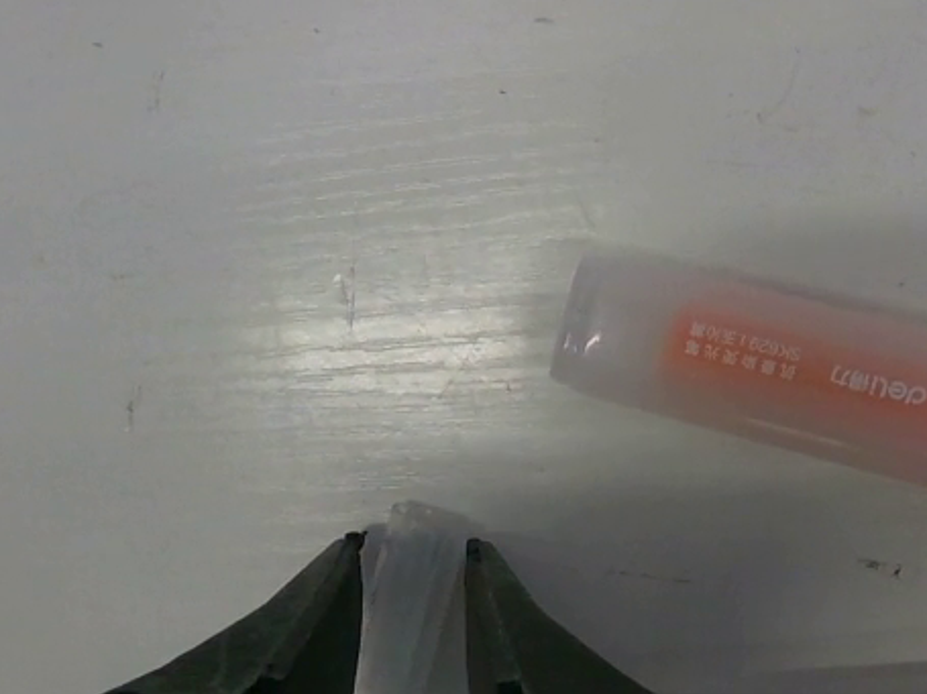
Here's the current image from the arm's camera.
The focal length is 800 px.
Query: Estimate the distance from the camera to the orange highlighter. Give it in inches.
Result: 4.8
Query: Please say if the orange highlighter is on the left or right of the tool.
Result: right
